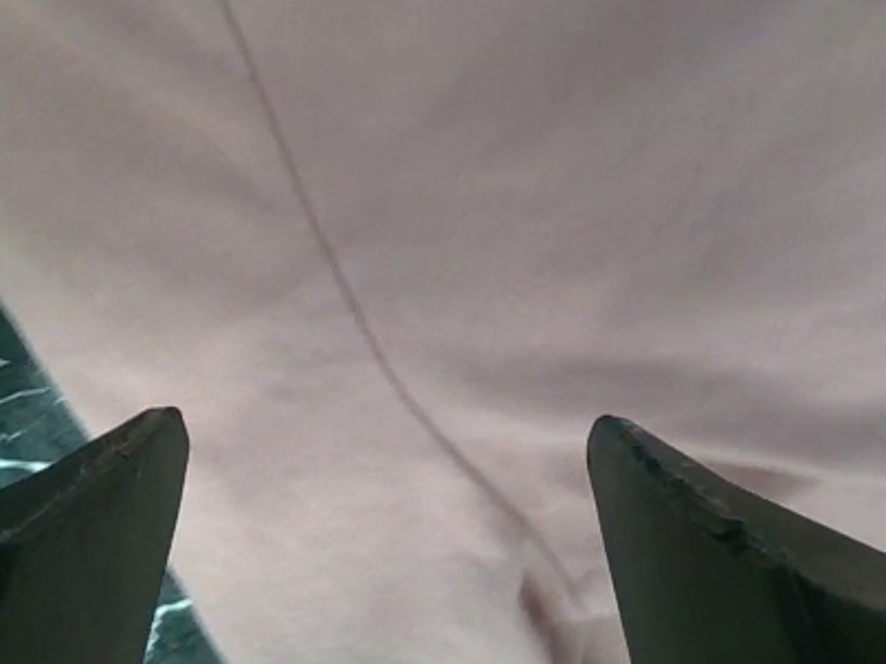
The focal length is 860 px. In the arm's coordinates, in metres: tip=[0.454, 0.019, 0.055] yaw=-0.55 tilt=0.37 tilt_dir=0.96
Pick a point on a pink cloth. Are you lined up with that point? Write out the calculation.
Pink cloth: at (410, 135)
Where the gripper would land: (383, 338)
Offset right in the image ≈ 0.005 m
Offset up in the image ≈ 0.042 m
Image right, in the arm's axes = (cos(yaw), sin(yaw)) = (cos(-0.55), sin(-0.55)) = (0.853, -0.523)
Image up, in the arm's axes = (-sin(yaw), cos(yaw)) = (0.523, 0.853)
Move = offset right × image right + offset up × image up = 0.005 × (0.853, -0.523) + 0.042 × (0.523, 0.853) = (0.026, 0.033) m
New position = tip + move = (0.454, 0.019) + (0.026, 0.033) = (0.480, 0.052) m
Distance to move = √(0.026² + 0.033²) = 0.042 m
Lined up (within 0.02 m)? 0.042 ≥ 0.02, so no
